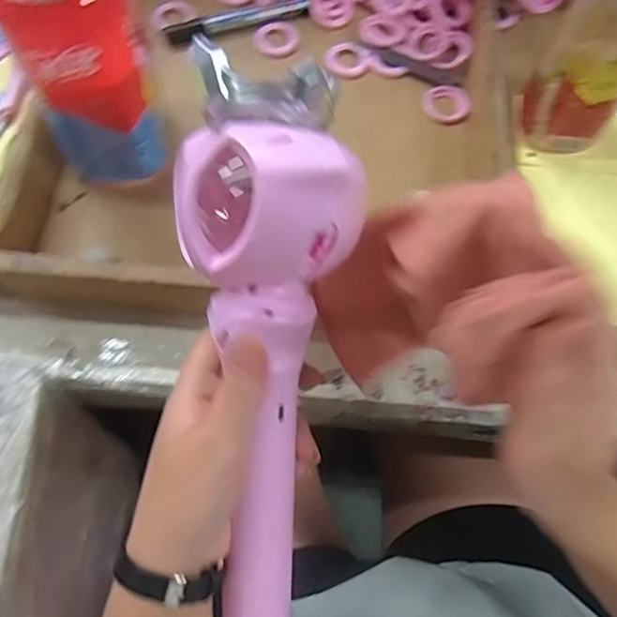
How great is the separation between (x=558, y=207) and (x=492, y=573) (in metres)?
0.29

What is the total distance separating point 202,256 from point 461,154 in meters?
0.30

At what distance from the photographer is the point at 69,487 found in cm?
43.3

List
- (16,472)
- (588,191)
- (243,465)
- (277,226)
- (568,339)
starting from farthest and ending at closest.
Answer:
(588,191)
(16,472)
(243,465)
(277,226)
(568,339)

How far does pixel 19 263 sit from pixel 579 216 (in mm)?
417

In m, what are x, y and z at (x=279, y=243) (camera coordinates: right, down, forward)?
(-0.012, -0.028, 0.239)

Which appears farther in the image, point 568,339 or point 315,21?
point 315,21

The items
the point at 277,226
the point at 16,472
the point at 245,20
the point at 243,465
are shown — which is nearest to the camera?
the point at 277,226

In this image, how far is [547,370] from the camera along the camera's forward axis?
0.22 metres

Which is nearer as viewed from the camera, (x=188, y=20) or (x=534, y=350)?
(x=534, y=350)

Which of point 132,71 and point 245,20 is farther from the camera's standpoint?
point 245,20

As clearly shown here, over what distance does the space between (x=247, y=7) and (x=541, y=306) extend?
0.45 metres

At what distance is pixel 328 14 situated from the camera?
0.52 m

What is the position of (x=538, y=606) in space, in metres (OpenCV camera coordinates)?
(0.168, 0.218, 0.410)

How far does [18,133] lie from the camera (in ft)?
1.34

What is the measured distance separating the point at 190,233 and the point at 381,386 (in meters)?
0.20

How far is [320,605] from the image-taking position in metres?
0.42

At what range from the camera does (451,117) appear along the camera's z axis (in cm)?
48.2

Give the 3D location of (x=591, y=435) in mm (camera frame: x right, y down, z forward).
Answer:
(113, 51, 223)

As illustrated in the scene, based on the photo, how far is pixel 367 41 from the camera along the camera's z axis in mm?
508

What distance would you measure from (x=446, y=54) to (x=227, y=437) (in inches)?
16.19

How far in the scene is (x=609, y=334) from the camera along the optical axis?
21.6 centimetres

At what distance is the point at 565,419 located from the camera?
222 millimetres
